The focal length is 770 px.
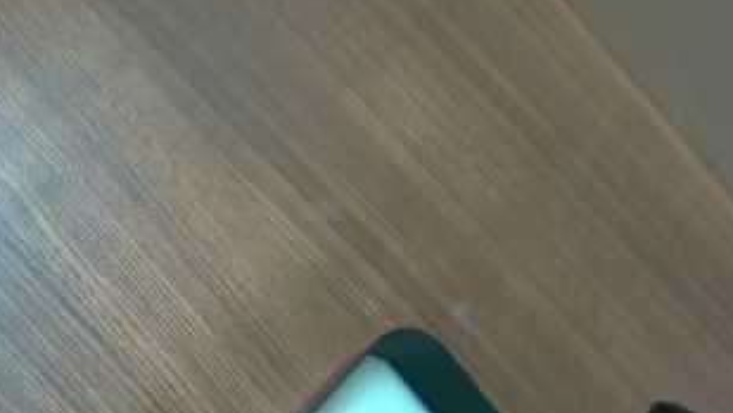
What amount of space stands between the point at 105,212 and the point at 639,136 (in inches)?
14.11

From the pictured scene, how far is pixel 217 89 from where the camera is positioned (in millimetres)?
400

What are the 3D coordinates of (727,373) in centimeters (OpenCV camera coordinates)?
(21.6, 10.1, 50.7)

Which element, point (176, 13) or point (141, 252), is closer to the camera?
point (141, 252)

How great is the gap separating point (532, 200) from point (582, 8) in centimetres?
15.5

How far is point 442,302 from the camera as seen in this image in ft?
1.40

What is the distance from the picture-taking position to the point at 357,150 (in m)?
0.43

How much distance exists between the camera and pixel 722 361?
1.668ft

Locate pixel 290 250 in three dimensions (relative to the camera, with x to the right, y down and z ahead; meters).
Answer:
(-0.040, 0.022, 0.392)

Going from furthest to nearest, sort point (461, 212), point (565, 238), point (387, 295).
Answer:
point (565, 238) → point (461, 212) → point (387, 295)

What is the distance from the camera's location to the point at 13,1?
36.0cm

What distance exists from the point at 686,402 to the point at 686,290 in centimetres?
6.9

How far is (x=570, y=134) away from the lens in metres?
0.51

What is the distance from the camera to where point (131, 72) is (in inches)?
14.94

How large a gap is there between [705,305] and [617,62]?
16.8 centimetres

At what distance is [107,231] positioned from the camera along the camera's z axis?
0.35m

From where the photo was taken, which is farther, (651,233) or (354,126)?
(651,233)

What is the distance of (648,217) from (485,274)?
0.451 ft

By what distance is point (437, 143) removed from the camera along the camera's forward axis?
0.46m

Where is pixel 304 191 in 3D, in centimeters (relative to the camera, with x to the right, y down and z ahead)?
(-3.4, -0.8, 40.7)

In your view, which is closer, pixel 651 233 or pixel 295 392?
pixel 295 392

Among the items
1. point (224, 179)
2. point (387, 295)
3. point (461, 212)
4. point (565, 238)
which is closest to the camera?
point (224, 179)

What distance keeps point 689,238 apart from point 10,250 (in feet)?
1.36
